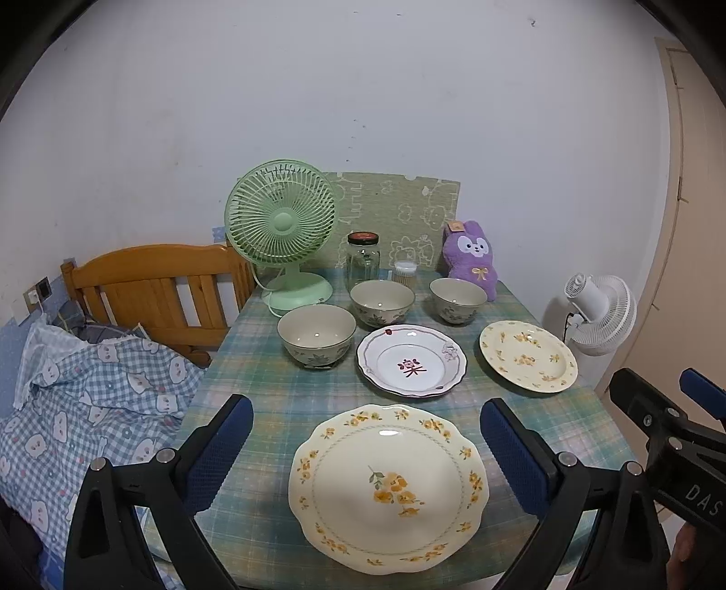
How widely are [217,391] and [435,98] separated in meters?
0.795

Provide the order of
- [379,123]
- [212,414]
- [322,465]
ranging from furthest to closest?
1. [379,123]
2. [212,414]
3. [322,465]

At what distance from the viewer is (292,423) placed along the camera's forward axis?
35.0 cm

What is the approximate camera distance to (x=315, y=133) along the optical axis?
22.48 inches

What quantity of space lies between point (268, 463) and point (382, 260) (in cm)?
60.2

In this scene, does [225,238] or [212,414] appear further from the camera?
[225,238]

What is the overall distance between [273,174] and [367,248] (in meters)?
0.267

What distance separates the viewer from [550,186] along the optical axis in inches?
25.38

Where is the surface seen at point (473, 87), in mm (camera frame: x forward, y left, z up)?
(503, -279, 597)

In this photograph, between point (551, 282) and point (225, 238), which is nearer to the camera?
point (225, 238)

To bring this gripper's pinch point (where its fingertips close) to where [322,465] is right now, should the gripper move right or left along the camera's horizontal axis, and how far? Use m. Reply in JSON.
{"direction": "left", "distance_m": 0.049}

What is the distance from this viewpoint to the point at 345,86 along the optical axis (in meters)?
0.506

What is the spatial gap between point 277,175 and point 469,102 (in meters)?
0.535

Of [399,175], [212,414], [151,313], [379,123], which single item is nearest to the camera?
[212,414]

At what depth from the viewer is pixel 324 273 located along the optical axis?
0.753 meters

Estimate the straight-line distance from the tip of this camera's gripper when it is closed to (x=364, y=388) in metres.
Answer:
0.293

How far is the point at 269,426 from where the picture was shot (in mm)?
343

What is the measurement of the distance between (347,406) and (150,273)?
782 mm

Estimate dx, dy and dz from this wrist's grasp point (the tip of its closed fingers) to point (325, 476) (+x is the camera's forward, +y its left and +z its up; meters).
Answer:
(0.143, 0.045, -0.144)

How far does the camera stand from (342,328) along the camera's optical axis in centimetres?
45.9

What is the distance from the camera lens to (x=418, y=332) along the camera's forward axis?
49.8cm

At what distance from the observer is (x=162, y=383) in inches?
26.48

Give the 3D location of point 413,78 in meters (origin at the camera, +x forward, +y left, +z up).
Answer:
(0.497, -0.118, 0.591)

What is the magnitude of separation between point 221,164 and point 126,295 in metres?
0.588

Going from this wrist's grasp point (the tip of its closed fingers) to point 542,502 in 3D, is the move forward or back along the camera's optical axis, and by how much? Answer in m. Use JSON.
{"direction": "back", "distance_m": 0.075}

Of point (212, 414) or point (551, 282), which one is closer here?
point (212, 414)

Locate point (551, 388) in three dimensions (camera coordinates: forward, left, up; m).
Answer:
(0.363, -0.297, -0.114)
